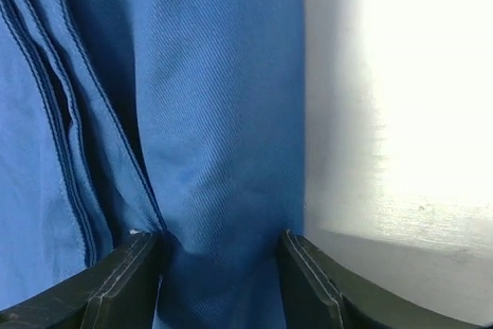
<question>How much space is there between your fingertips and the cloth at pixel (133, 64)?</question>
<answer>Something like 6.5 cm.</answer>
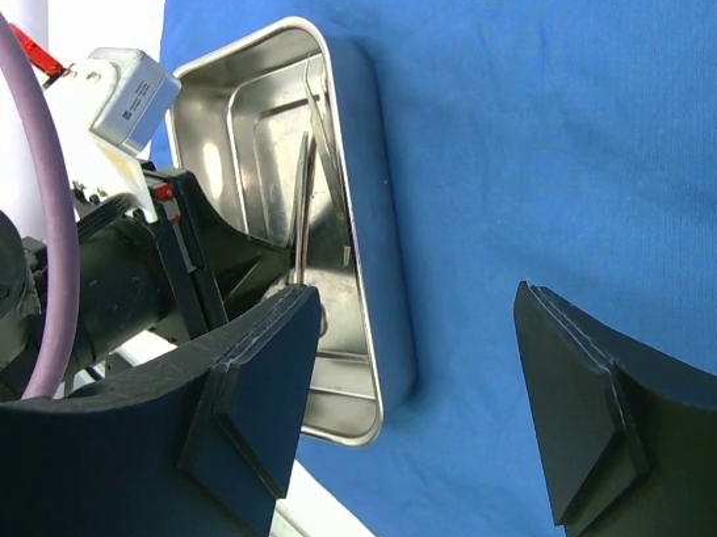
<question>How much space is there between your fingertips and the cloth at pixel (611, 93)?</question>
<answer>Something like 13.7 cm.</answer>
